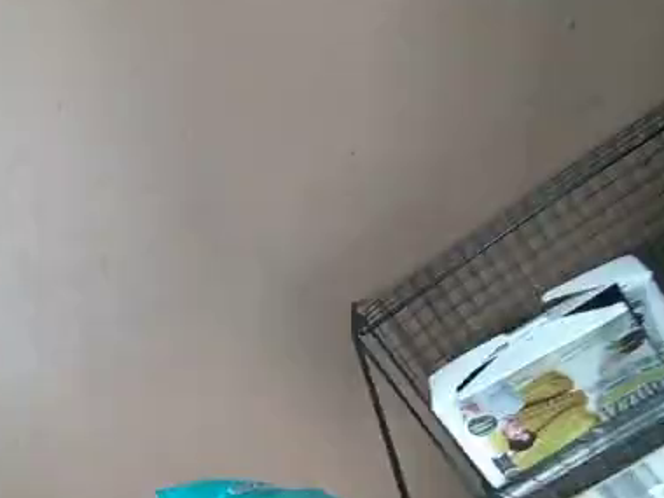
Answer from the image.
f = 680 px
> the depth at the surface at (317, 479)?
0.531 m.
> Where along the depth axis is the surface at (647, 124), counting from the camera?
0.468 m.
> does the surface at (434, 212) exceed 0.35 m in distance from the camera
Yes.
